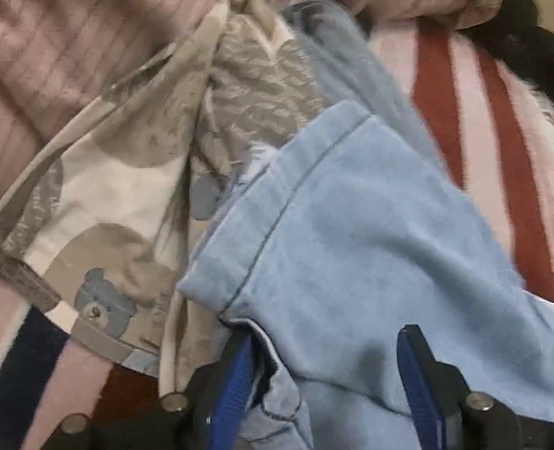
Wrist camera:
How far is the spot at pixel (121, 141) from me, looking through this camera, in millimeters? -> around 187 mm
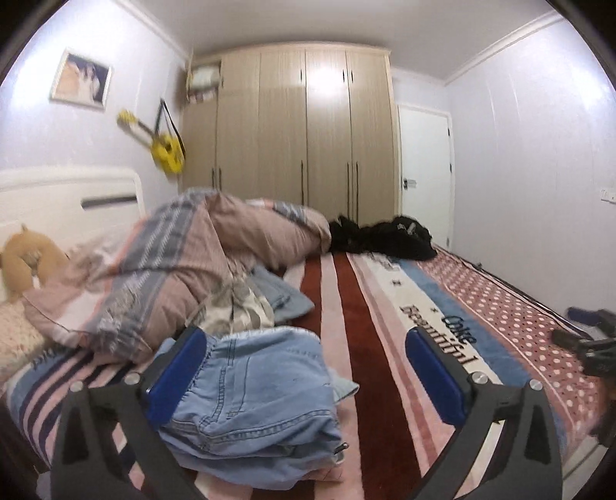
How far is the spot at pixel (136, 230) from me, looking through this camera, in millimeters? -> around 559 mm
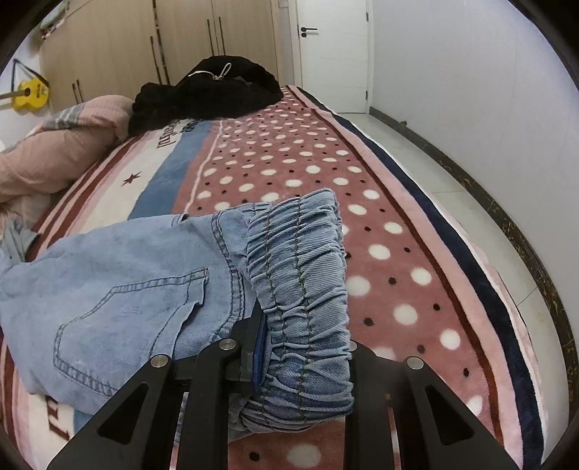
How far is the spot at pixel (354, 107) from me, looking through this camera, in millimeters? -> around 2050 mm
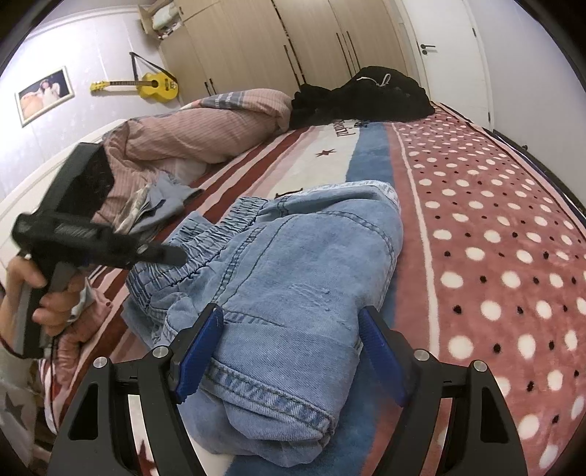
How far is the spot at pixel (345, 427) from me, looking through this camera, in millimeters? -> around 99 mm
